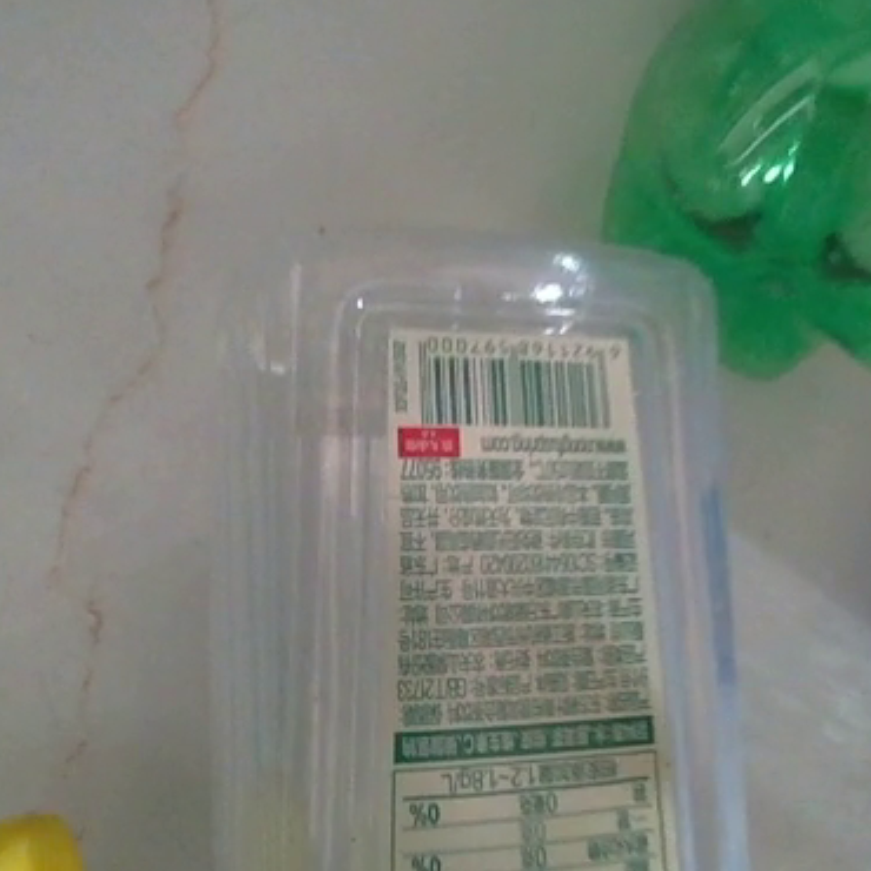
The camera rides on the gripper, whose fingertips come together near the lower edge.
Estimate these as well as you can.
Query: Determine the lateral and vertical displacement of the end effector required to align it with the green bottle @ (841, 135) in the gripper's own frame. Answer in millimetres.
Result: 44 millimetres to the right / 65 millimetres up
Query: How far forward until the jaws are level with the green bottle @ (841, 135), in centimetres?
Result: 5.8 centimetres
